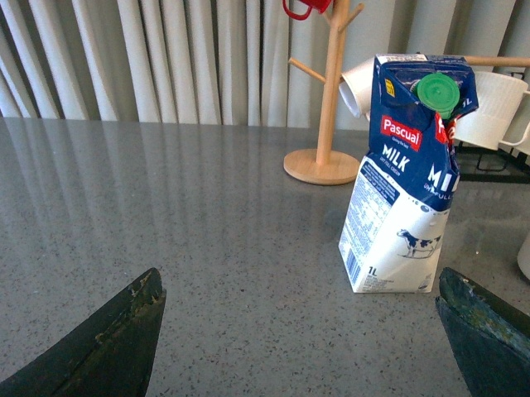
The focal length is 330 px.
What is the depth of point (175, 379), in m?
0.223
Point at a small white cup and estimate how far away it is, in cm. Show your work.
Pixel: (483, 127)
Opposite edges: (487, 148), (507, 76)
Apparent size = sqrt((507 - 487)^2 + (148 - 76)^2) = 75 px
Real size ≈ 9.9 cm
Distance = focal length * real size / apparent size = 330 * 9.9 / 75 = 43.6 cm
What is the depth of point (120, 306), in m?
0.078
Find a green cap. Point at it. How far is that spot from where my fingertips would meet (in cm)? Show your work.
Where the fingertips would meet: pixel (294, 273), depth ≈ 10.2 cm
Green cap: pixel (436, 90), depth ≈ 22.4 cm
Forward = object depth - fingertip depth = 22.4 - 10.2 = 12.2 cm
Right of the fingertips ≈ 10.8 cm
Down from the fingertips ≈ -9.9 cm
Total distance = sqrt(forward^2 + right^2 + down^2) = sqrt(12.2^2 + 10.8^2 + (-9.9)^2) = 19.1 cm
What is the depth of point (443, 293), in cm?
9.5
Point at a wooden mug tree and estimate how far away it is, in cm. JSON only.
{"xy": [320, 165], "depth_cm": 53.2}
